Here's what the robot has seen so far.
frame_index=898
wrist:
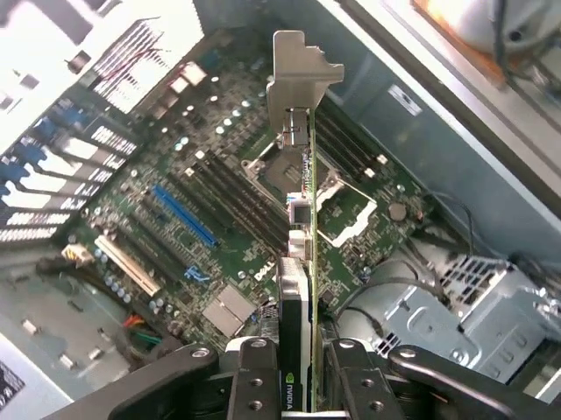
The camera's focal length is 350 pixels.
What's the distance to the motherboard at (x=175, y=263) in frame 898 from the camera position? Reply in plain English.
Relative to the camera, the motherboard at (x=175, y=263) in frame 898 sits at a depth of 0.382 metres.
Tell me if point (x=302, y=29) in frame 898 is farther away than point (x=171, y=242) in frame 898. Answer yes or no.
No
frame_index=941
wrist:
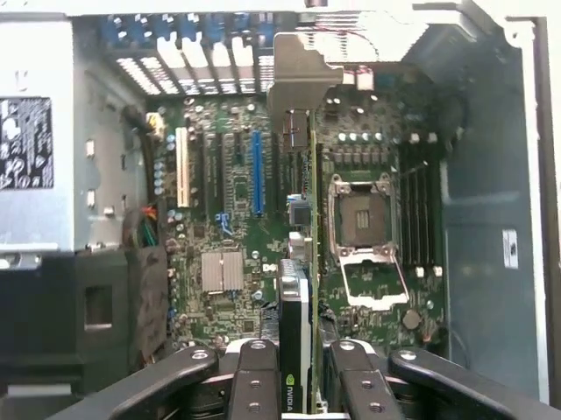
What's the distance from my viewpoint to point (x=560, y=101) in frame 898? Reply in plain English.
The camera depth at point (x=560, y=101) in frame 898 is 0.421 metres.
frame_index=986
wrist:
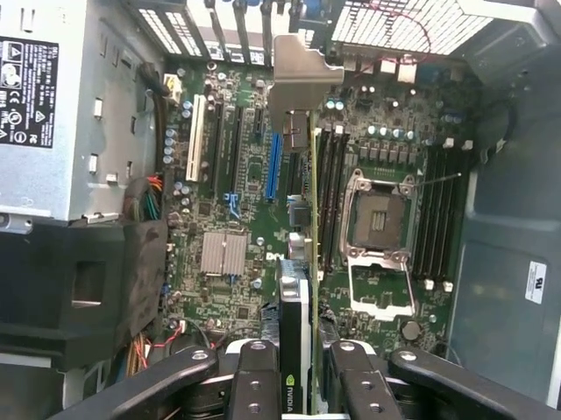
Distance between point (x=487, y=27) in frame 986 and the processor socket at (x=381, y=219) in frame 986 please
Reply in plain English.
The 3D distance between point (x=487, y=27) in frame 986 and the processor socket at (x=381, y=219) in frame 986 comes to 0.189 metres.
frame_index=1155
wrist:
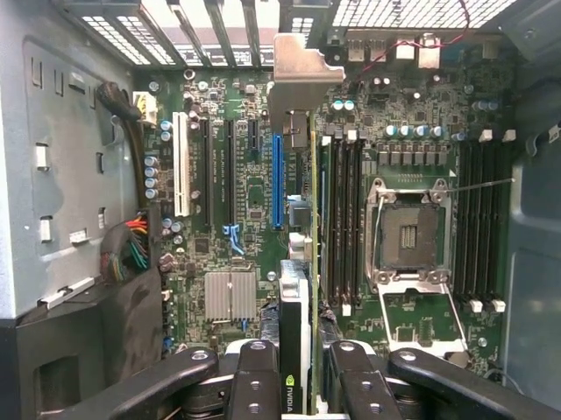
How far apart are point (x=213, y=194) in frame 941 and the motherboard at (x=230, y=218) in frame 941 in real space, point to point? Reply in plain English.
The distance of point (x=213, y=194) in frame 941 from the motherboard at (x=230, y=218) in frame 941 is about 0.033 metres.
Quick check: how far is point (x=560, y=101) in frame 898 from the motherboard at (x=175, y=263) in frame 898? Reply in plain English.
distance from point (x=560, y=101) in frame 898 to the motherboard at (x=175, y=263) in frame 898 is roughly 0.502 metres
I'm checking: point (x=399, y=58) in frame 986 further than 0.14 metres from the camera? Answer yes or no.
Yes
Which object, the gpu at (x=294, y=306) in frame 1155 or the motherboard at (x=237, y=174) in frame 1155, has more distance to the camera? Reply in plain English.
Between the motherboard at (x=237, y=174) in frame 1155 and the gpu at (x=294, y=306) in frame 1155, the one that lies farther from the camera is the motherboard.
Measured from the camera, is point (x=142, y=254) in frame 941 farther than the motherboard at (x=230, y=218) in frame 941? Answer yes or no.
No
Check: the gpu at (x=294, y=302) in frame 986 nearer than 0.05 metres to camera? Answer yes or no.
No
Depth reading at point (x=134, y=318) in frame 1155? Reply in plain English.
Point (x=134, y=318) in frame 1155 is at a depth of 0.233 metres.
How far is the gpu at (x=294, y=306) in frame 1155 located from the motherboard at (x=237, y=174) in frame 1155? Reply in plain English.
In the real scene, the gpu at (x=294, y=306) in frame 1155 and the motherboard at (x=237, y=174) in frame 1155 are separated by 0.193 metres, point to point.
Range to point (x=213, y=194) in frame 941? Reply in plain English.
The camera is separated from point (x=213, y=194) in frame 941 by 0.383 metres.
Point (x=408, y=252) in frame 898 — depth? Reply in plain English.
The estimated depth of point (x=408, y=252) in frame 898 from the camera is 0.404 metres.
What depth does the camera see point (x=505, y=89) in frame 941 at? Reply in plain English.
As far as I can tell, point (x=505, y=89) in frame 941 is 0.273 metres from the camera.
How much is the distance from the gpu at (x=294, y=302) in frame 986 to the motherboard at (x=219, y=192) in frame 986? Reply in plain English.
From the gpu at (x=294, y=302) in frame 986 to the motherboard at (x=219, y=192) in frame 986 it is 0.248 metres.
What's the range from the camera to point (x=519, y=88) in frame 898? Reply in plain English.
Point (x=519, y=88) in frame 898 has a depth from the camera of 0.421 metres.
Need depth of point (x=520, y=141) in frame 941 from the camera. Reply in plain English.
The camera sees point (x=520, y=141) in frame 941 at a depth of 0.257 metres.
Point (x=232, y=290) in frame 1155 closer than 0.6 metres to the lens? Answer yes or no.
Yes
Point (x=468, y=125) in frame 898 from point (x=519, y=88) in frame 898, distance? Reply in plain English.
The vector from point (x=468, y=125) in frame 898 to point (x=519, y=88) in frame 898 has a length of 0.257 metres.
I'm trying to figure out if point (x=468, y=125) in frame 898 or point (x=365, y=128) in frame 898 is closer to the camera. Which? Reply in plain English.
Between point (x=365, y=128) in frame 898 and point (x=468, y=125) in frame 898, the nearer to the camera turns out to be point (x=468, y=125) in frame 898.
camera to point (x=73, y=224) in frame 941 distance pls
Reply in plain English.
Relative to the camera, point (x=73, y=224) in frame 941 sits at a depth of 0.237 metres.
